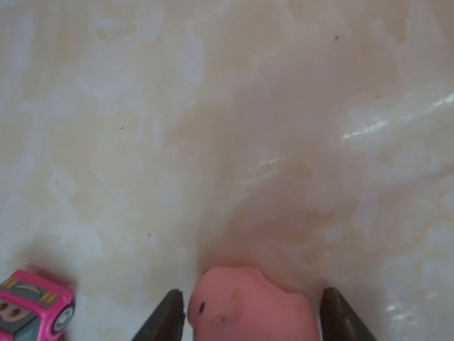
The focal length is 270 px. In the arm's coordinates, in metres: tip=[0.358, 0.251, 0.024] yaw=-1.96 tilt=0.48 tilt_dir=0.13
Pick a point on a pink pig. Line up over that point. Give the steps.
Pink pig: pixel (250, 328)
Where the gripper would land: (248, 302)
Gap right in the picture ≈ 0.005 m
Gap up in the picture ≈ 0.002 m
Picture right, in the arm's axes = (cos(yaw), sin(yaw)) = (cos(-1.96), sin(-1.96)) = (-0.379, -0.925)
Picture up, in the arm's axes = (-sin(yaw), cos(yaw)) = (0.925, -0.379)
Move = gap right × picture right + gap up × picture up = 0.005 × (-0.379, -0.925) + 0.002 × (0.925, -0.379) = (0.000, -0.005) m
New position = tip + move = (0.358, 0.251) + (0.000, -0.005) = (0.358, 0.246) m
Length of the move = √(0.000² + (-0.005)²) = 0.005 m
Lined up to begin with (within 0.02 m)? 0.005 < 0.02, so yes
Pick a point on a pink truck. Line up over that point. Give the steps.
Pink truck: pixel (9, 332)
Where the gripper would land: (248, 302)
Gap right in the picture ≈ -0.088 m
Gap up in the picture ≈ -0.013 m
Picture right, in the arm's axes = (cos(yaw), sin(yaw)) = (cos(-1.96), sin(-1.96)) = (-0.379, -0.925)
Picture up, in the arm's axes = (-sin(yaw), cos(yaw)) = (0.925, -0.379)
Move = gap right × picture right + gap up × picture up = -0.088 × (-0.379, -0.925) + (-0.013) × (0.925, -0.379) = (0.021, 0.086) m
New position = tip + move = (0.358, 0.251) + (0.021, 0.086) = (0.379, 0.337) m
Length of the move = √(0.021² + 0.086²) = 0.089 m
Lined up to begin with (within 0.02 m)? 0.089 ≥ 0.02, so no
